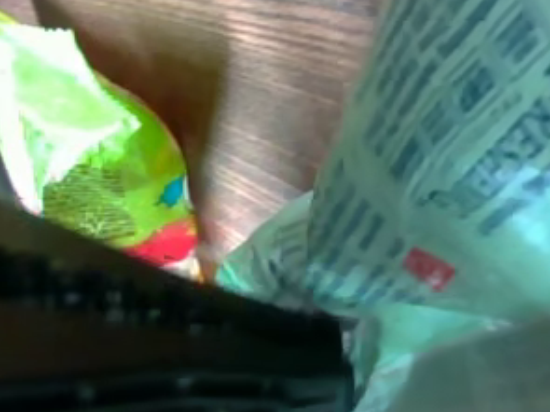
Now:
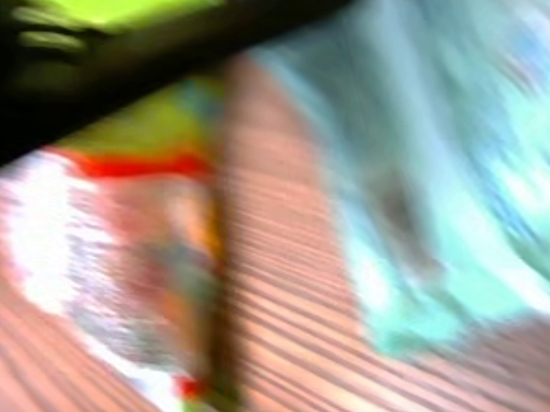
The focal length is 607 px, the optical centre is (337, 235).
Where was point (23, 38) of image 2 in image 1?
moved
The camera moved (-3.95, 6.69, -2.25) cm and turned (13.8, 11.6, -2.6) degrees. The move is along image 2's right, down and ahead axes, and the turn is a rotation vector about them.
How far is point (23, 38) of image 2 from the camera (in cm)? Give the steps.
Match in image 1: it moved, so can't triangulate
Depth by eye: about 9.1 cm
